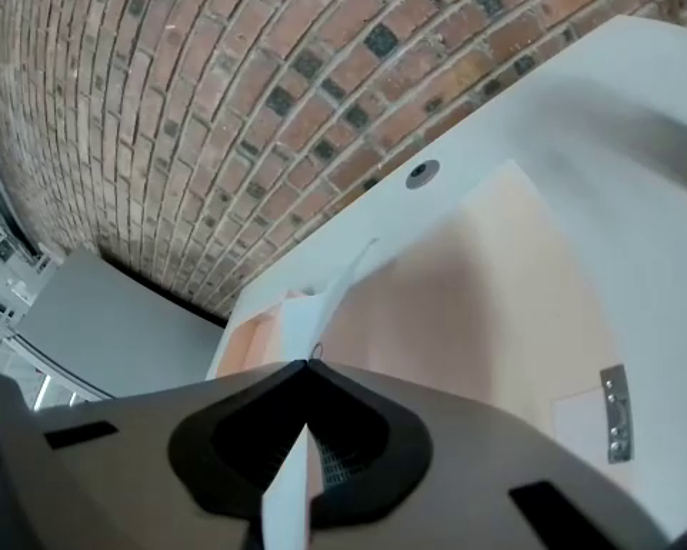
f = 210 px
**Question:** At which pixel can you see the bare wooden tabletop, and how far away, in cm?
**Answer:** I can't spot any bare wooden tabletop.

**Question:** How far apart are point <260, 352> and point <223, 109> in real space, point to point? A rough figure will do. Tell me briefly.
**Answer:** ~47 centimetres

